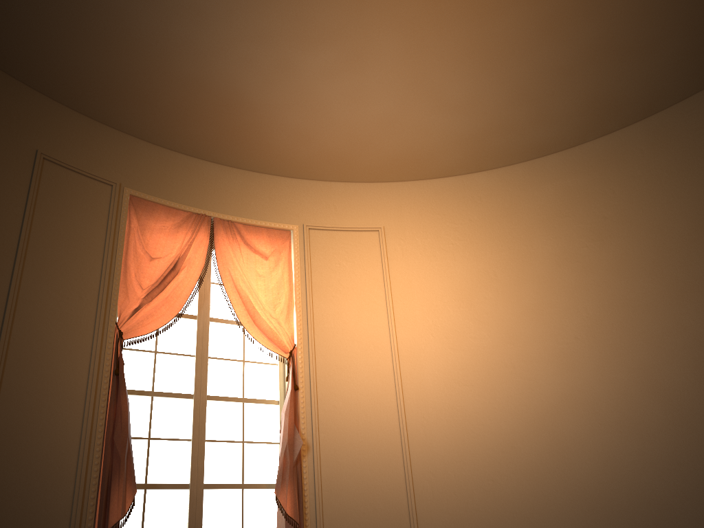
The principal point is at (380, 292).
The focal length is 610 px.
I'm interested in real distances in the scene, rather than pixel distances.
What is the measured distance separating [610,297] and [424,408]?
1677mm

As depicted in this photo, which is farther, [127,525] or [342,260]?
[342,260]

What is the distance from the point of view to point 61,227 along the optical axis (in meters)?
4.04

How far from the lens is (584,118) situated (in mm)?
5043

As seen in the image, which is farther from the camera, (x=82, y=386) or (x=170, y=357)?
(x=170, y=357)

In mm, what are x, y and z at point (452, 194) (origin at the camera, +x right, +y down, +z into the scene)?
(648, -877, 5495)

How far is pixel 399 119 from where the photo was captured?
4.85m

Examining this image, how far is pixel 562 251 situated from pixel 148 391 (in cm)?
337

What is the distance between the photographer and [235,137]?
4.85 m

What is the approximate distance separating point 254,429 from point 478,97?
9.96ft

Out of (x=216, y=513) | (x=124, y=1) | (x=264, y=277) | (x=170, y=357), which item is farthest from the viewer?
(x=264, y=277)

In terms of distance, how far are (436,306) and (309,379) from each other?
1.21 meters

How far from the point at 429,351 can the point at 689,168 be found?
2484mm

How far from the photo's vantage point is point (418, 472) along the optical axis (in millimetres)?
4419

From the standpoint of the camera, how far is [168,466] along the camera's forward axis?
4.08 meters

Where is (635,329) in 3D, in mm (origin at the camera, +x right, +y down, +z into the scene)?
(1912, 281, 4565)

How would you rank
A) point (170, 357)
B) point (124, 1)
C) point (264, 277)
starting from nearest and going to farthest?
point (124, 1) < point (170, 357) < point (264, 277)

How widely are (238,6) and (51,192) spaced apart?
1.75 meters

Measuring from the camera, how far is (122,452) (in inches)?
142

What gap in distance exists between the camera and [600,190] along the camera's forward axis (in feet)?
16.7

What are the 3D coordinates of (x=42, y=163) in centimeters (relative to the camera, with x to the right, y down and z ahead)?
(-227, -87, 409)

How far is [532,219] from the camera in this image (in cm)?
523
